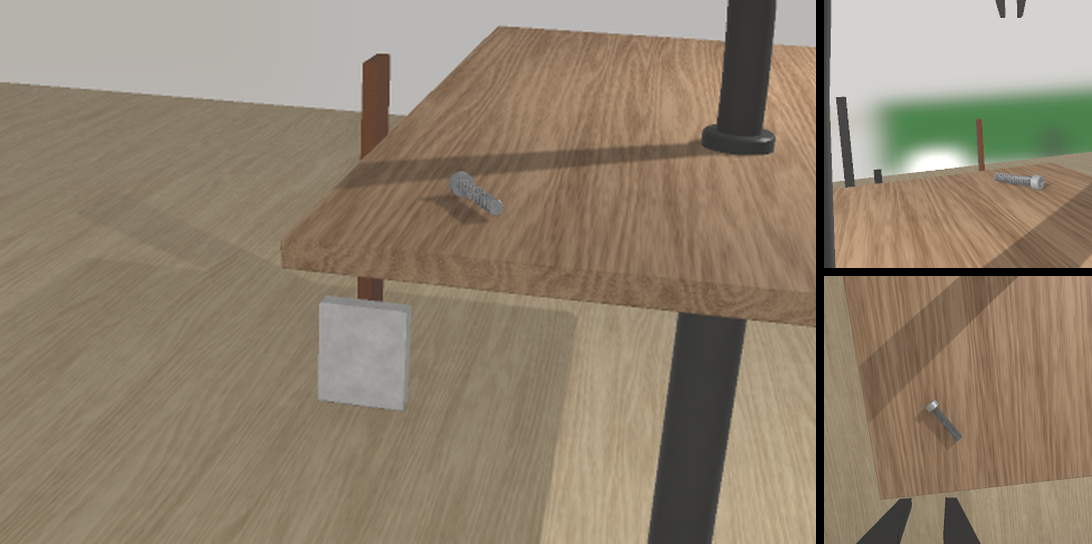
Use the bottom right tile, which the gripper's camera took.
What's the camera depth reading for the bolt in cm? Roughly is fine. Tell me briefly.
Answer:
That's 41 cm.
